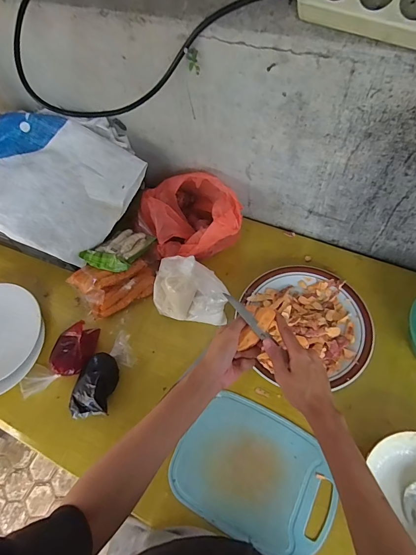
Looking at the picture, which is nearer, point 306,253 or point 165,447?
point 165,447

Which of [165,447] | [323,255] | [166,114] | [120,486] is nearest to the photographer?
[120,486]

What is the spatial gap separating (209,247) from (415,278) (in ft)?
1.39

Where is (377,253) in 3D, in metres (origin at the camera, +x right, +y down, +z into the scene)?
(0.360, -0.051, 0.717)

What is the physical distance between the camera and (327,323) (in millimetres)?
619

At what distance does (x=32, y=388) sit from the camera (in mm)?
609

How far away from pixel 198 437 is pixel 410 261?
0.55m

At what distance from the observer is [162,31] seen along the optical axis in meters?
0.51

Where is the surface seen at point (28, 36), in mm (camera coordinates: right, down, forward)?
(-335, -451, 629)

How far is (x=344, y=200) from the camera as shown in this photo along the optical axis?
636 mm

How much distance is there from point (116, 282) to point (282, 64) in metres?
0.47

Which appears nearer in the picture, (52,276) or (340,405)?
(340,405)

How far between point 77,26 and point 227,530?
2.735 ft

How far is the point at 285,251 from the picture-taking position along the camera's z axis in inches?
29.34

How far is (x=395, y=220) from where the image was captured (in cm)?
62.4

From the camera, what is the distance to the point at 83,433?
22.50 inches

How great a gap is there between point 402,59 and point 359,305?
39.7 cm

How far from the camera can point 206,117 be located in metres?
0.60

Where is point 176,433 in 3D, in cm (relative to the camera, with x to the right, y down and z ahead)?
(-3.7, 18.5, 40.2)

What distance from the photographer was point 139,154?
0.76 meters

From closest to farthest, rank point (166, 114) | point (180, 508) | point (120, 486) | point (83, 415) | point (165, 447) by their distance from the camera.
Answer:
point (120, 486)
point (165, 447)
point (180, 508)
point (83, 415)
point (166, 114)

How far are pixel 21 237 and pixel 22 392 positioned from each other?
29.1 centimetres
